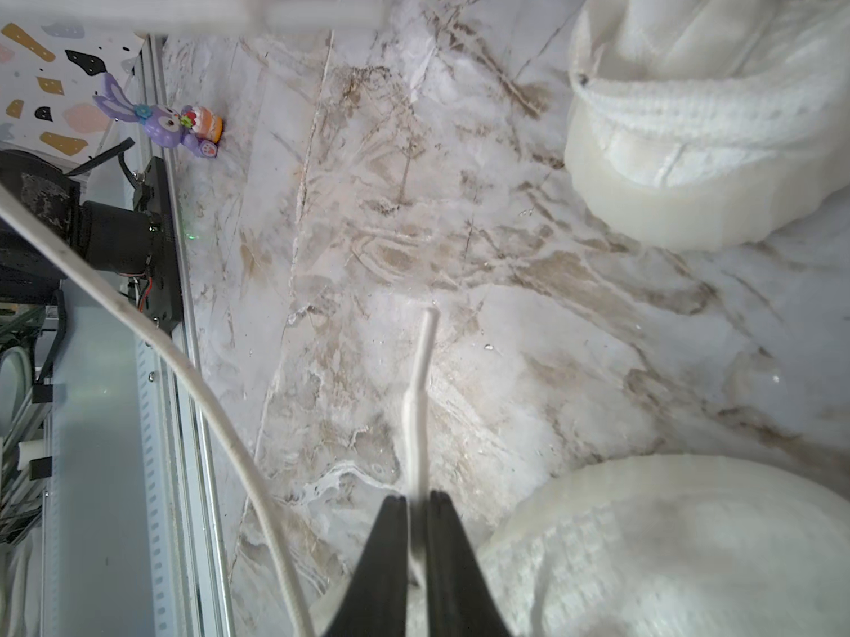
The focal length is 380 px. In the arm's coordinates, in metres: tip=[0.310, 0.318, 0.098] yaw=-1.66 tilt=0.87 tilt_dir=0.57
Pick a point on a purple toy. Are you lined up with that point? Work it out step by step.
Purple toy: pixel (166, 125)
Spot straight below the gripper: (530, 458)
Gap right in the picture ≈ -0.296 m
Gap up in the picture ≈ 0.230 m
Picture right, in the arm's axes = (cos(yaw), sin(yaw)) = (cos(-1.66), sin(-1.66)) = (-0.089, -0.996)
Picture up, in the arm's axes = (-sin(yaw), cos(yaw)) = (0.996, -0.089)
Move = gap right * picture right + gap up * picture up = -0.296 * (-0.089, -0.996) + 0.230 * (0.996, -0.089) = (0.255, 0.274) m
Target = tip + move = (0.310, 0.318) + (0.255, 0.274) = (0.565, 0.592) m
Length of the move = sqrt(0.255^2 + 0.274^2) = 0.374 m
Lined up (within 0.02 m)? 0.374 >= 0.02, so no
